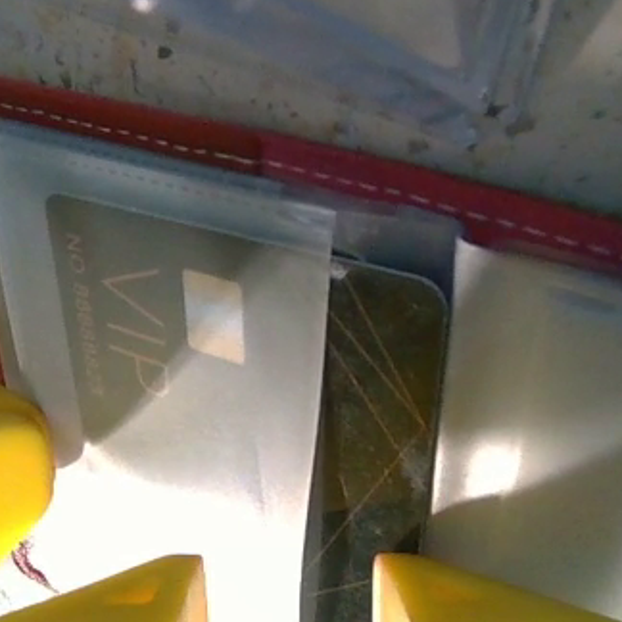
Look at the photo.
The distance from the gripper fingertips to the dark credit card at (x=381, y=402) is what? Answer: The gap is 3.0 cm.
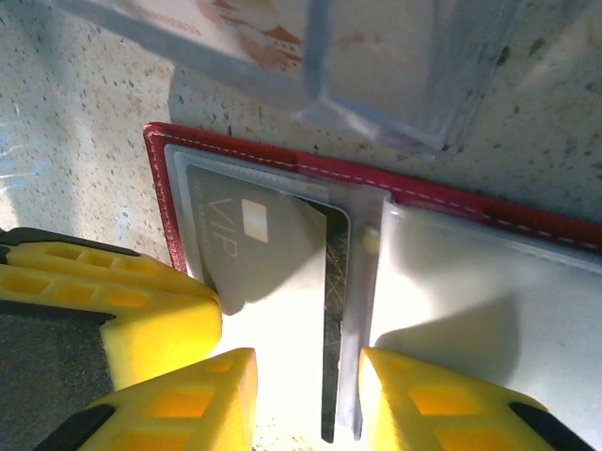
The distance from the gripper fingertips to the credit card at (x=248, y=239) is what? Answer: The gap is 3.7 cm.
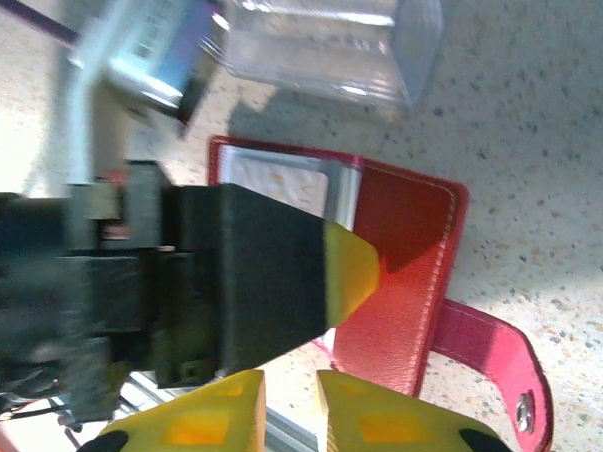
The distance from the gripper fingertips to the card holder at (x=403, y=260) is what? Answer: The gap is 8.4 cm.
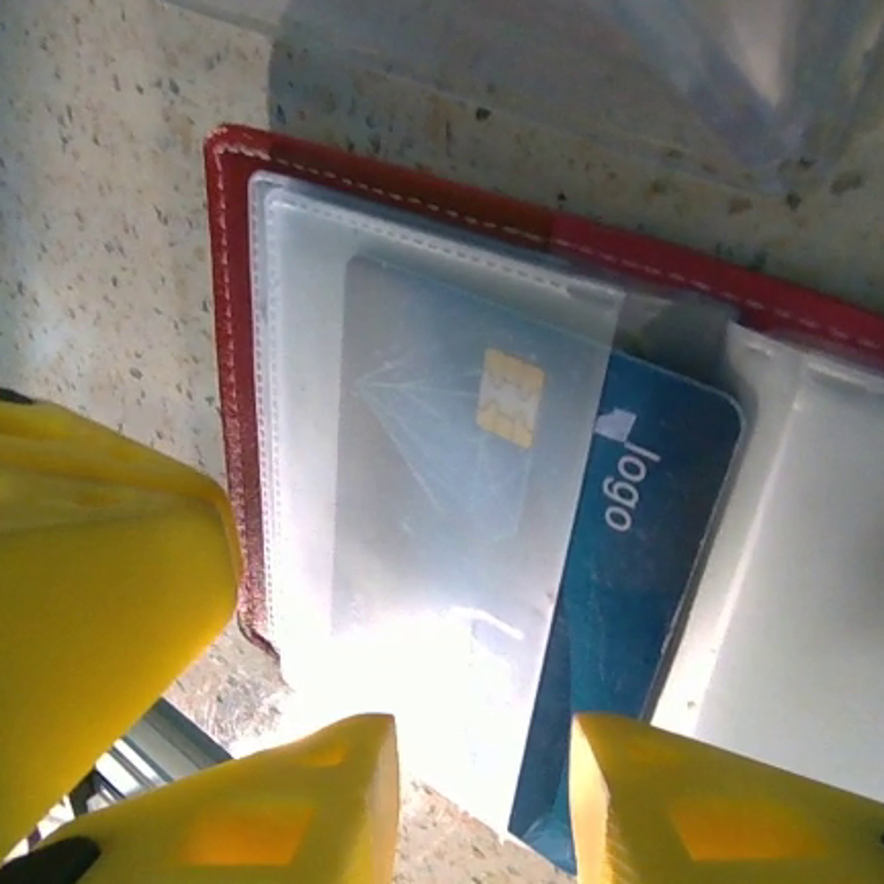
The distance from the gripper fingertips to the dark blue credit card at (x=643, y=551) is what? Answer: The gap is 3.0 cm.
